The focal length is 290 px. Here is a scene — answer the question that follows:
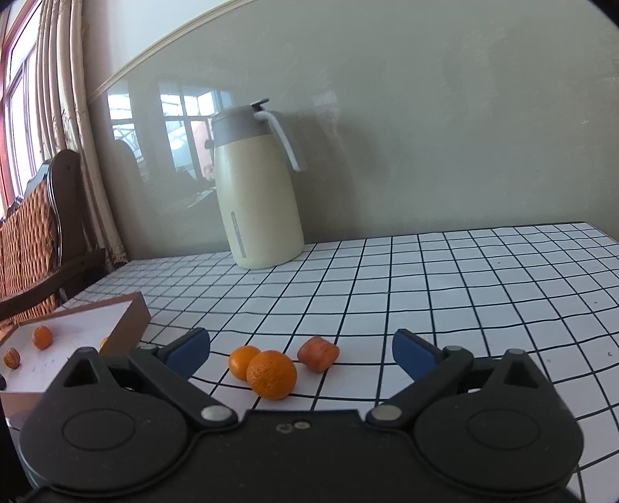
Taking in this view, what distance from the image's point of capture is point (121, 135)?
0.636 m

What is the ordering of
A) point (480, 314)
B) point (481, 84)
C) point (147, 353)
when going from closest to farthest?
1. point (147, 353)
2. point (480, 314)
3. point (481, 84)

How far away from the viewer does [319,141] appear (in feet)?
1.661

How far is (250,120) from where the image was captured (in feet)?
1.349

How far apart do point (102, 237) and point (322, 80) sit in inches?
29.70

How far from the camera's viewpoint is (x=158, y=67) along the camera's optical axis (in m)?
0.529

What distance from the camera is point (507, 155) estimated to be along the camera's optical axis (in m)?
0.403

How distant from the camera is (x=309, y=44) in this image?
432 mm

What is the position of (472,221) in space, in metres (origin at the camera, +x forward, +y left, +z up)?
(0.473, -0.315, 0.080)

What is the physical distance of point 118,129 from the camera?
630 millimetres

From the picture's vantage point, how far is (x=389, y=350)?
24.2 cm

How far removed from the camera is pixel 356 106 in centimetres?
46.0

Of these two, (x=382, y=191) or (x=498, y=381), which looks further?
(x=382, y=191)

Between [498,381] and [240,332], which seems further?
[240,332]

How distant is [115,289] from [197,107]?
0.446 meters

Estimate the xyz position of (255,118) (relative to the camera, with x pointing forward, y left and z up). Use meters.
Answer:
(0.413, 0.076, 0.230)

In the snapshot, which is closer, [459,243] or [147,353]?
[147,353]

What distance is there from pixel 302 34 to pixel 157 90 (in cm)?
38.4

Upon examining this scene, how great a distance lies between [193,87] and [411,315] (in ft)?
2.057

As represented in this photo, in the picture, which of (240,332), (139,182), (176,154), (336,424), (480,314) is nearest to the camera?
(336,424)

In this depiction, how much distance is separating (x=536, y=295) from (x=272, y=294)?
336 millimetres

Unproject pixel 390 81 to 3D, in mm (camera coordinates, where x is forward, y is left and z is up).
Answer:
(423, -154, 323)

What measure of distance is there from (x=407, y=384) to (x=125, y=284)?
609 millimetres
